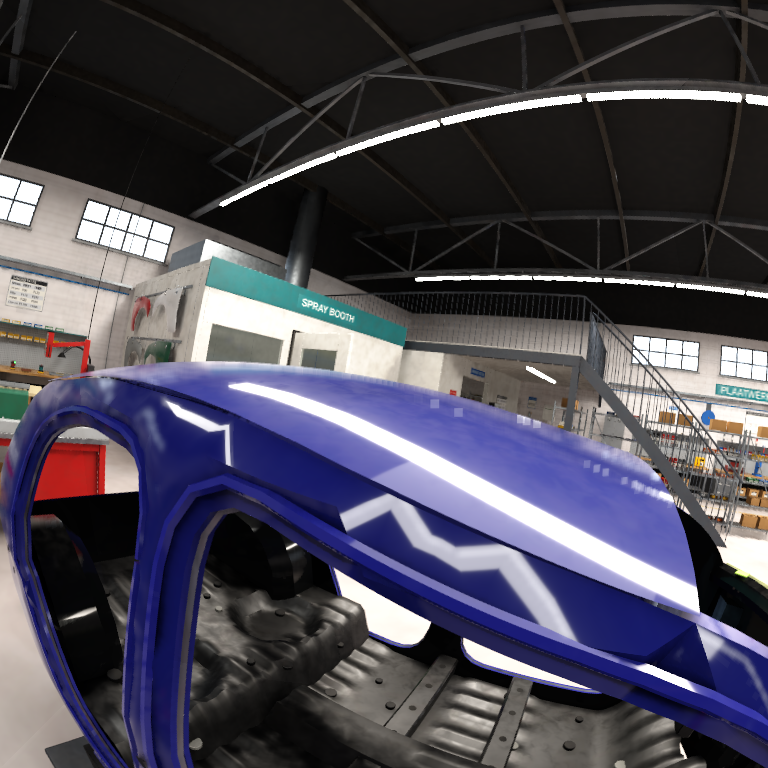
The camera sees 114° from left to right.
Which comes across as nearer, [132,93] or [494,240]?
[132,93]

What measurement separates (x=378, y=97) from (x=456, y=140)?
1.605m

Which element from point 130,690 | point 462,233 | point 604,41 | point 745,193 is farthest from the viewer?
point 462,233

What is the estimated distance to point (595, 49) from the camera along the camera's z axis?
2.916m

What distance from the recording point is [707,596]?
0.929 meters

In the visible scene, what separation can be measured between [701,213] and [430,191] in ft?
19.333

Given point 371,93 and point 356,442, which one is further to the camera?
point 371,93

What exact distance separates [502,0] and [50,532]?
5.601 metres

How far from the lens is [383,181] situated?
7.637 m

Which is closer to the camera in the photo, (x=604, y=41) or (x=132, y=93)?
(x=604, y=41)

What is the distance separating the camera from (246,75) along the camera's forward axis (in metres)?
4.399

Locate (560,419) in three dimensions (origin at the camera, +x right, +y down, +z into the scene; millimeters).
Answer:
(5122, 1030, 10393)

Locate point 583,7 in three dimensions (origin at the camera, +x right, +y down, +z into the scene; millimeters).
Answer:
(2138, -4035, 2311)

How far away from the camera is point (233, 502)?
38.0 centimetres

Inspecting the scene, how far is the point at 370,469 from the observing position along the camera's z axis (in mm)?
345

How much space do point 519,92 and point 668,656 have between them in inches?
160.41

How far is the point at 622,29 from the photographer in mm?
2439

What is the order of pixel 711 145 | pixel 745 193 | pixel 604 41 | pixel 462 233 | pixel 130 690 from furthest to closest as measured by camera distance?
1. pixel 462 233
2. pixel 745 193
3. pixel 711 145
4. pixel 604 41
5. pixel 130 690

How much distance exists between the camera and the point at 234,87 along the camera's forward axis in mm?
4681

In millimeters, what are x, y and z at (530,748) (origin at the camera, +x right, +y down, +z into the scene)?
(518, 1288, 860)

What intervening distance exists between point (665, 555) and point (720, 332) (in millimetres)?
11728

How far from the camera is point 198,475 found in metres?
0.397

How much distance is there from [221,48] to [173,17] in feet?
3.003
